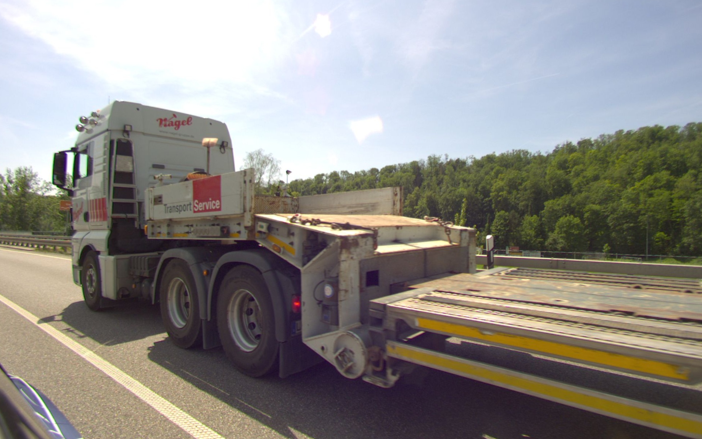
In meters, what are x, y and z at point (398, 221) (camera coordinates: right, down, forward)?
(0.31, 0.01, 2.49)

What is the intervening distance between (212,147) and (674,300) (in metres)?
5.87

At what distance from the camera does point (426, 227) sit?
8.08ft

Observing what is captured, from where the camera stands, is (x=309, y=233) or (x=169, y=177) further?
(x=169, y=177)

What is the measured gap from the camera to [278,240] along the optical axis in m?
3.39

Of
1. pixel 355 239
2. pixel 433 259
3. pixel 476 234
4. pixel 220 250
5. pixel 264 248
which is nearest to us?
pixel 476 234

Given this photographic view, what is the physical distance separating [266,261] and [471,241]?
164 inches

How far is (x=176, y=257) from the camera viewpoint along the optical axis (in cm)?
570

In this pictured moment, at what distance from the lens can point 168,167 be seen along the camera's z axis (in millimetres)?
5375

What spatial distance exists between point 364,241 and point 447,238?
0.56 m

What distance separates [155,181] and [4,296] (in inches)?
227

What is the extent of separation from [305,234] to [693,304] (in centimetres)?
260

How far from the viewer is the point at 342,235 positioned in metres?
2.87

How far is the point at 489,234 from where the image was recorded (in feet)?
7.51

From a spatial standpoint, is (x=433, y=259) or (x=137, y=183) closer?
(x=433, y=259)

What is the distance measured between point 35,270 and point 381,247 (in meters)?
14.9

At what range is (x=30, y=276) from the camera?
1119cm

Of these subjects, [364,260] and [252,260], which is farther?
[252,260]

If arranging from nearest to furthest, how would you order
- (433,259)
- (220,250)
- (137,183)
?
(433,259)
(137,183)
(220,250)

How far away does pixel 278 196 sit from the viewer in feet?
10.6

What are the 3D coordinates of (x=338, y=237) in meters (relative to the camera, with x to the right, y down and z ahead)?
(-0.10, 0.13, 2.91)

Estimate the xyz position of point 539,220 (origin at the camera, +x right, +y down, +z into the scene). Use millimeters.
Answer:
(1999, 5, 4060)

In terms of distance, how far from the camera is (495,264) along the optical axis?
89.1 inches
